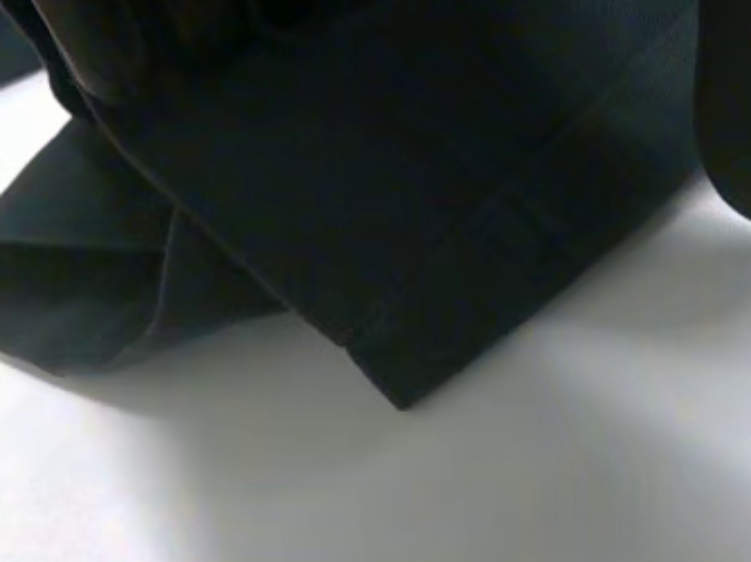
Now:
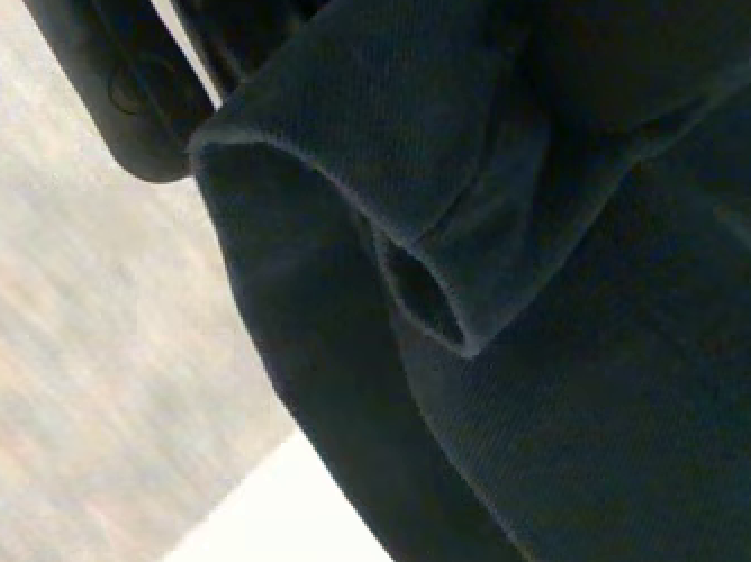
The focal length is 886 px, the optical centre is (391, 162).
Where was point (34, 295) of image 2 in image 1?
out of view
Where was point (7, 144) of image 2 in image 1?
out of view
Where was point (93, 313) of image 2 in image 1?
out of view
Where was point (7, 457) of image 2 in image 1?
out of view
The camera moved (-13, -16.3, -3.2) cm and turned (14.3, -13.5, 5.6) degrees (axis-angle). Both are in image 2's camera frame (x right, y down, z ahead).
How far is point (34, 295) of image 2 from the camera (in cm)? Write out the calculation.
Match in image 1: out of view, so can't triangulate
Depth by eye ≈ 63.3 cm
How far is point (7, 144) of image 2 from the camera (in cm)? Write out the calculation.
Match in image 1: out of view, so can't triangulate
Depth by eye ≈ 62.4 cm
